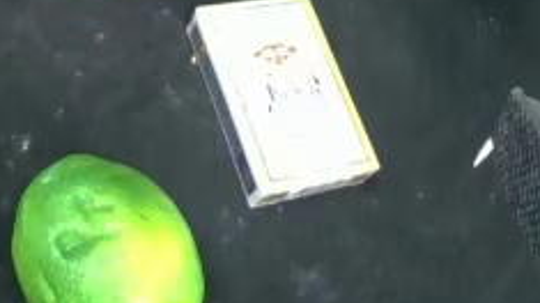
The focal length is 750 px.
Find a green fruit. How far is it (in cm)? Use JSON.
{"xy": [109, 265], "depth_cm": 24.6}
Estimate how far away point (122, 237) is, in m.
0.251
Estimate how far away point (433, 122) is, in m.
0.383
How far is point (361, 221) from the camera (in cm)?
34.8
